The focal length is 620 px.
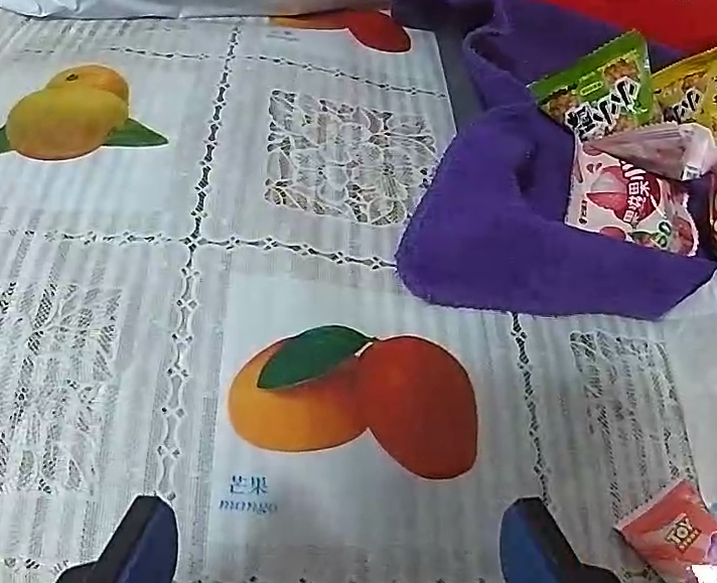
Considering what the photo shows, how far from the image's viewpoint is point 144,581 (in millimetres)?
91

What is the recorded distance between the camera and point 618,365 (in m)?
0.231

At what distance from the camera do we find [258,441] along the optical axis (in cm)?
18.1

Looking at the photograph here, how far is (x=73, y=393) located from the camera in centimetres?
17.6

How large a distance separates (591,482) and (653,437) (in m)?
0.037

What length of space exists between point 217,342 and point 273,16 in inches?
8.57

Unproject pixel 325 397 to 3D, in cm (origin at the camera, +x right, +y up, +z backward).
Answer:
(-1.0, -3.4, -19.5)

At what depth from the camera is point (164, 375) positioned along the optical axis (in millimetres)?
187

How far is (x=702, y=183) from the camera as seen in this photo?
10.44 inches

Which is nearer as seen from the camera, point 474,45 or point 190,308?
point 190,308

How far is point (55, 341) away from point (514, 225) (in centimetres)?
16.0

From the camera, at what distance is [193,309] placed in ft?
0.668

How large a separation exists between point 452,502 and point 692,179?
0.653 feet

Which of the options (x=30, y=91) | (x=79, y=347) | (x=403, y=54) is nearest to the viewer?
(x=79, y=347)

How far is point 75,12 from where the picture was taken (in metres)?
0.289

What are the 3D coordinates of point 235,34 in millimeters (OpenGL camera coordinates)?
(-64, 138, -305)

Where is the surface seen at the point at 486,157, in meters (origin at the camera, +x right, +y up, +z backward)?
(0.048, 0.051, -0.225)

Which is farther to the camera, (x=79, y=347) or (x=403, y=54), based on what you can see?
(x=403, y=54)

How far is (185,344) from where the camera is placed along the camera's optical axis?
19.5cm

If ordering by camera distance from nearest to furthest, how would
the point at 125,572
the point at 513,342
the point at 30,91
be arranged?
the point at 125,572 < the point at 513,342 < the point at 30,91

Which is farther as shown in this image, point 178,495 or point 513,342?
point 513,342

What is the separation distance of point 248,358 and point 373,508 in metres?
0.062

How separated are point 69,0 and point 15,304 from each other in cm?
19.3
